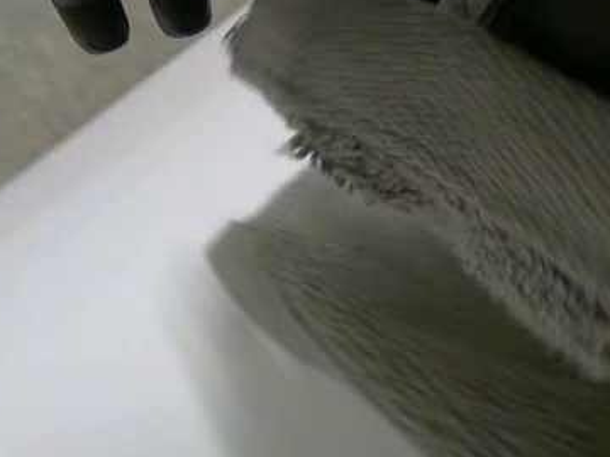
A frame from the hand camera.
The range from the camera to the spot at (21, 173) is 23 in.
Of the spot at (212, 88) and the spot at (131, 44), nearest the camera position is the spot at (212, 88).
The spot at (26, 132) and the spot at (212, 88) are 7 in apart.
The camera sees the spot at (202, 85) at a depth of 20 in.
